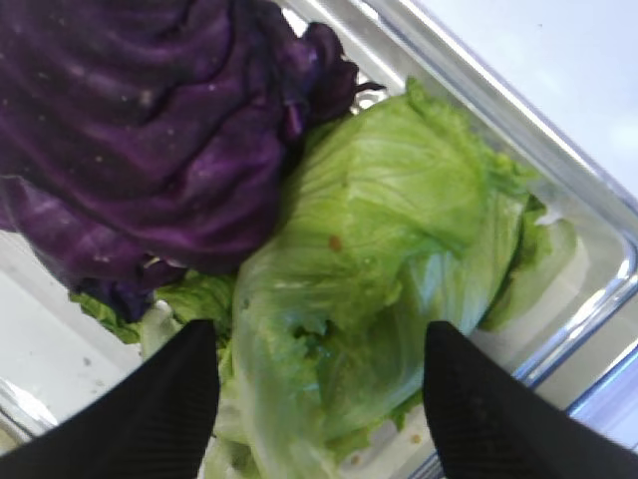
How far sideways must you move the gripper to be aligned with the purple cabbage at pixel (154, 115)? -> left: 3.7 cm
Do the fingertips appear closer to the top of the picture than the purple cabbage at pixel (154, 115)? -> no
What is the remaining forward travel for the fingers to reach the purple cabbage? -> 1.3 cm
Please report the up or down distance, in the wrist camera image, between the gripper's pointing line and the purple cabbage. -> up: 5.7 cm
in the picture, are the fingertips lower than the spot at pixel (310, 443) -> no
